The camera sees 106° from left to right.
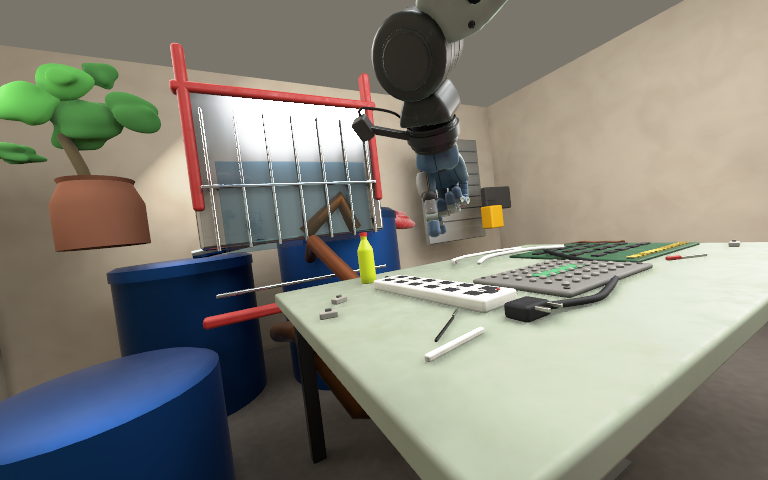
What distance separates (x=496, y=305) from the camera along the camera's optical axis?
701mm

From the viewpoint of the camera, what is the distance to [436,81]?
0.928 feet

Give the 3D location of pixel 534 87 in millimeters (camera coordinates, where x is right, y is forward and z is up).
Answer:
(1783, 3469, 1807)

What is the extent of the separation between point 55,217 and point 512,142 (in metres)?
4.190

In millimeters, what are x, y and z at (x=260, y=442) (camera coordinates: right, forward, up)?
(-610, 1447, -1000)

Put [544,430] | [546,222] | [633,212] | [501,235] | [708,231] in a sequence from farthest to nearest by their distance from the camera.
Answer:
[501,235], [546,222], [633,212], [708,231], [544,430]

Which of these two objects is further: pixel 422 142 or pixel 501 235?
pixel 501 235

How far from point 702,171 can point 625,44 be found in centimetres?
132.7

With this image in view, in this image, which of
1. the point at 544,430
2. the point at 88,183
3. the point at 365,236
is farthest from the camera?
the point at 88,183

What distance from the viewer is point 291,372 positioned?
2.173 meters

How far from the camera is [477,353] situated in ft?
1.603

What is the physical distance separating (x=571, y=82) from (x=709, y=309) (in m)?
3.415

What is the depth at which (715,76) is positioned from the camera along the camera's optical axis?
7.308 feet

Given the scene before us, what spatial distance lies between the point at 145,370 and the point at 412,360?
1201 mm

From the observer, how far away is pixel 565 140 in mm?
3235

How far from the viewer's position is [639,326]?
519mm

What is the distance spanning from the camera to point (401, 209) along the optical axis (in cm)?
340.8

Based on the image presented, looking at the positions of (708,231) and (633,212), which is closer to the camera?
(708,231)

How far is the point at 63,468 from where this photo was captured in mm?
743

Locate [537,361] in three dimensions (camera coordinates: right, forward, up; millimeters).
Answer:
(230, 440, -182)

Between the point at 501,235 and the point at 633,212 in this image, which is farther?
the point at 501,235

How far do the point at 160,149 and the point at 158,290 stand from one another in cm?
141.2

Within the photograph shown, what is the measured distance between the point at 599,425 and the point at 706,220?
316.7 cm
